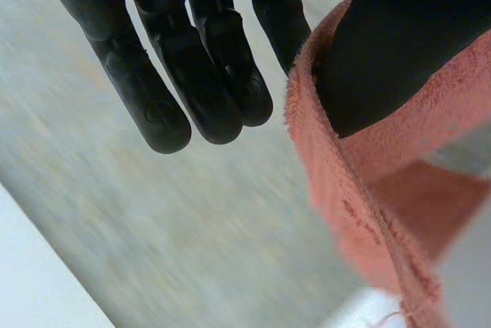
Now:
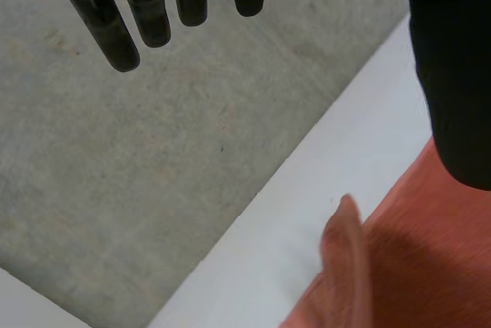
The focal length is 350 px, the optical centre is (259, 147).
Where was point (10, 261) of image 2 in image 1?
[117, 313]
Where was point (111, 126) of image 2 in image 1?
[230, 195]
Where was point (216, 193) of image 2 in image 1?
[322, 280]
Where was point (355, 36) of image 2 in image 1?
[489, 130]
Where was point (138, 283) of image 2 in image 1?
out of view
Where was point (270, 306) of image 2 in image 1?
out of view
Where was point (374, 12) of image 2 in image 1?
out of view
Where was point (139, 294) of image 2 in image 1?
out of view
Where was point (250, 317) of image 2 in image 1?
out of view
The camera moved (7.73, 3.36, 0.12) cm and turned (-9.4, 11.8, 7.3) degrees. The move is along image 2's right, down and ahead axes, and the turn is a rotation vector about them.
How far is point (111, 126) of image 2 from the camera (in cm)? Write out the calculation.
In image 1: (230, 195)
Lens distortion: small
Corrected for the turn = (230, 195) rotated by (9.4, -11.8, -7.3) degrees = (159, 146)
Parallax in x = 159 - 111 = 48 px
Pixels from centre = 159 - 259 = -100 px
Depth = (focal length · move right - pixels from centre · move ahead) / parallax = (350 · 7.73 - (-100) · 0.12) / 48 = (2705.5 - (-12)) / 48 = 2717.5 / 48 = 56.6 cm
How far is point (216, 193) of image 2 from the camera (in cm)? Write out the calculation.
In image 1: (322, 280)
Lens distortion: small
Corrected for the turn = (322, 280) rotated by (9.4, -11.8, -7.3) degrees = (260, 212)
Parallax in x = 260 - 216 = 44 px
Pixels from centre = 260 - 259 = 1 px
Depth = (focal length · move right - pixels from centre · move ahead) / parallax = (350 · 7.73 - 1 · 0.12) / 44 = (2705.5 - 0.12) / 44 = 2705.38 / 44 = 61.5 cm
